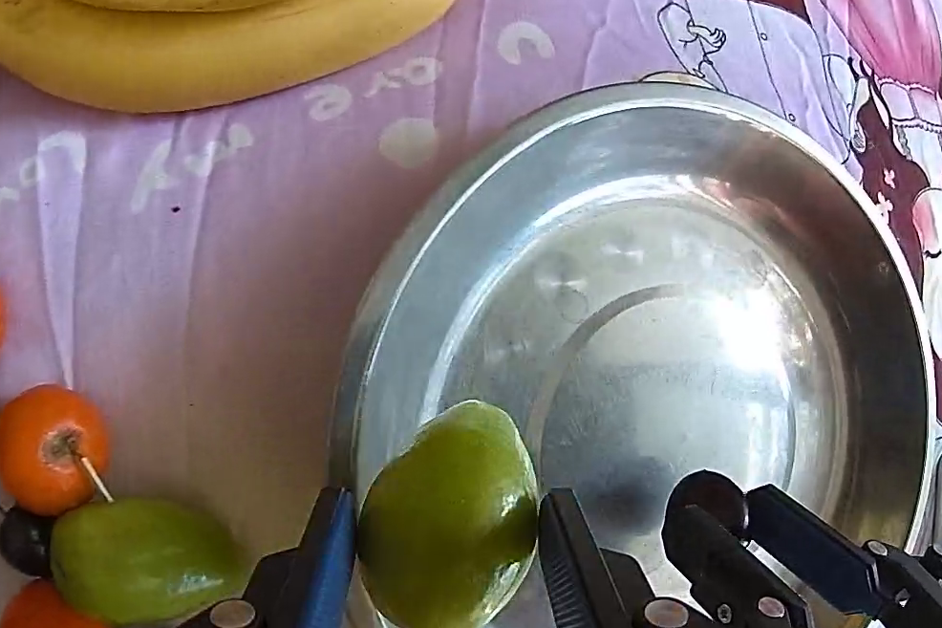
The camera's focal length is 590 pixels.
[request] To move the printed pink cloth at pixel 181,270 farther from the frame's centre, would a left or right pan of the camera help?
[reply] Right
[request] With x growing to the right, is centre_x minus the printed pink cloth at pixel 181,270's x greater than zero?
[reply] Yes
